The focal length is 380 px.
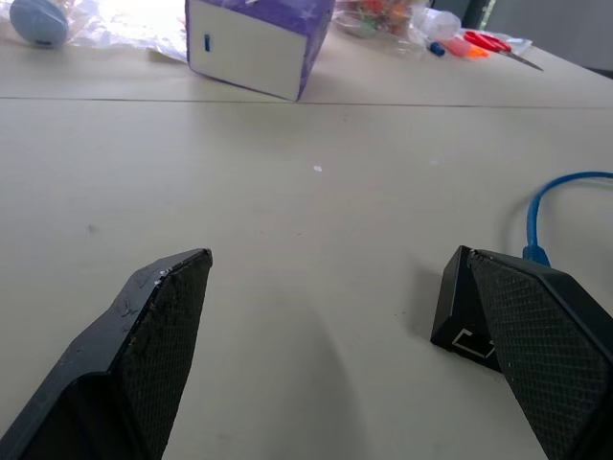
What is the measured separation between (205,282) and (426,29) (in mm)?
574

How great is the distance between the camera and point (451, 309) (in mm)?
144

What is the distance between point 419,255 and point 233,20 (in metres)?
0.215

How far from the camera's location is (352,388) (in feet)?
0.429

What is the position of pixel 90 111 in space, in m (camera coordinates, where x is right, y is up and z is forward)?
(-0.139, 0.078, 0.241)

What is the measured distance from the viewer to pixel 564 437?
64 millimetres

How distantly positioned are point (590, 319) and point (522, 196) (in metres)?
0.221

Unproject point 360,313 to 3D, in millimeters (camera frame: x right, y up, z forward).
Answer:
(22, -34, 157)

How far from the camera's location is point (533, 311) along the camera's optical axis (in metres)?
0.074

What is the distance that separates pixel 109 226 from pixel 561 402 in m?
0.168

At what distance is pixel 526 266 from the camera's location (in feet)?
0.263

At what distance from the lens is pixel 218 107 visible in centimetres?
28.1

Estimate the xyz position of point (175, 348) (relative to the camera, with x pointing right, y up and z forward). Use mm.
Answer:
(-26, -23, 75)

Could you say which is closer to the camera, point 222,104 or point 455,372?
point 455,372

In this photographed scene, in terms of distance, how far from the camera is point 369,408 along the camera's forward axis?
126mm

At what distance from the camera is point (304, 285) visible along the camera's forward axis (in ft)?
0.531

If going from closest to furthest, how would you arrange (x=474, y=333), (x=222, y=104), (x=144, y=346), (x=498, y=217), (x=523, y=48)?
(x=144, y=346) → (x=474, y=333) → (x=498, y=217) → (x=222, y=104) → (x=523, y=48)

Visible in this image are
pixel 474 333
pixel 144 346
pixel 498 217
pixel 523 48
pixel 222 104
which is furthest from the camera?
pixel 523 48

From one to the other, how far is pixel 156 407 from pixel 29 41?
35.2 cm

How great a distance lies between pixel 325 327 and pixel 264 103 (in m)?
0.211

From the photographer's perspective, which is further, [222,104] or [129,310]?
[222,104]

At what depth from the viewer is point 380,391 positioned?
132 mm
